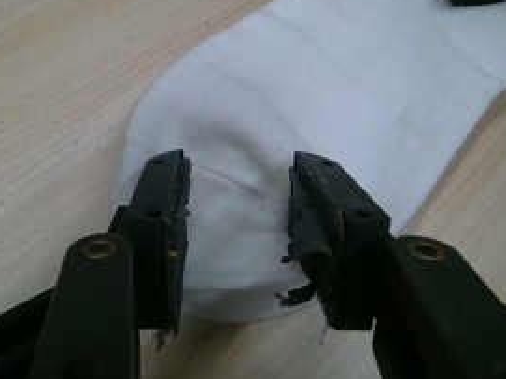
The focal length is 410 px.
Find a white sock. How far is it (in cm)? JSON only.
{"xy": [357, 75], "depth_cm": 13.5}
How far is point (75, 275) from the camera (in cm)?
6.2
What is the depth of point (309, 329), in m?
0.107
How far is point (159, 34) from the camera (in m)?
0.144
